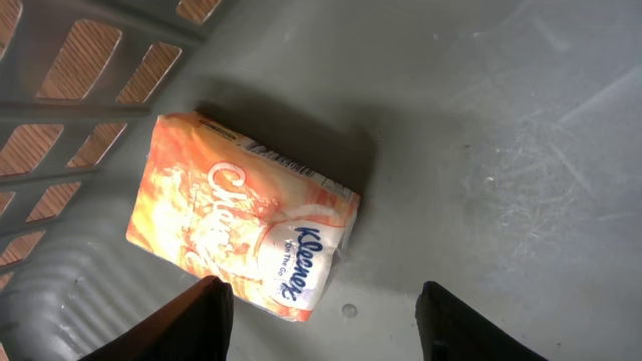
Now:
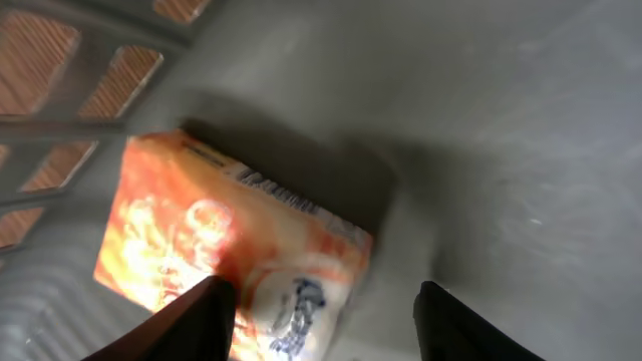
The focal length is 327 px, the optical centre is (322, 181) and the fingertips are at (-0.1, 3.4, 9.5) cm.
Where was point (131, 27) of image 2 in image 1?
[160, 28]
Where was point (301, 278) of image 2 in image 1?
[302, 226]
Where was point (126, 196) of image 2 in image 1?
[156, 164]
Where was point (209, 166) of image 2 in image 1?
[224, 139]
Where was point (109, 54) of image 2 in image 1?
[145, 50]
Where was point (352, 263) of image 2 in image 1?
[343, 211]
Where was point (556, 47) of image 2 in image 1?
[502, 34]
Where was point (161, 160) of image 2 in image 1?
[185, 134]
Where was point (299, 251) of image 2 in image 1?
[299, 203]
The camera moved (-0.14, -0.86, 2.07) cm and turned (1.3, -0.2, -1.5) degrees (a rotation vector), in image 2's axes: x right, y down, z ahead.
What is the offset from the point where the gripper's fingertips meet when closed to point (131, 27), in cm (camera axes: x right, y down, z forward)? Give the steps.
Same point in image 1: (160, 28)
Lens distortion: small
With the camera's turn undone = (160, 28) rotated by (-1.3, 0.2, 1.5) degrees = (167, 33)
Disparity in x = 167 - 131 = 36 px
Pixels from centre = 167 - 322 = -155 px
Depth = (focal length * move right - pixels from centre * move ahead) / disparity = (327 * (-0.14) - (-155) * 2.07) / 36 = (-45.78 - (-320.85)) / 36 = 275.07 / 36 = 7.6 cm
Right of the camera = (x - centre x) * depth / focal length = (131 - 322) * 7.6 / 327 = -4.4 cm
Down from the camera = (y - centre y) * depth / focal length = (27 - 181) * 7.6 / 327 = -3.6 cm
From the fingertips = (right, down, depth) - fingertips = (-4.4, -3.6, 7.6) - (-0.1, 3.4, 9.5) = (-4.3, -7.0, -1.9) cm
Would the fingertips close on that exact spot? no
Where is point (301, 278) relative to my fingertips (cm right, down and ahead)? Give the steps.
Same point in image 1: (302, 226)
Lens distortion: small
With the camera's turn undone = (302, 226) rotated by (-1.3, 0.2, 1.5) degrees = (302, 233)
Disparity in y = 233 - 278 = -45 px
Pixels from centre = 233 - 181 = 52 px
Depth = (focal length * move down - pixels from centre * move ahead) / disparity = (327 * (-0.86) - 52 * 2.07) / (-45) = (-281.22 - 107.64) / (-45) = -388.86 / (-45) = 8.6 cm
Right of the camera = (x - centre x) * depth / focal length = (301 - 322) * 8.6 / 327 = -0.6 cm
Down from the camera = (y - centre y) * depth / focal length = (278 - 181) * 8.6 / 327 = 2.6 cm
From the fingertips = (right, down, depth) - fingertips = (-0.6, 2.6, 8.6) - (-0.1, 3.4, 9.5) = (-0.5, -0.8, -0.9) cm
Would the fingertips close on that exact spot? maybe
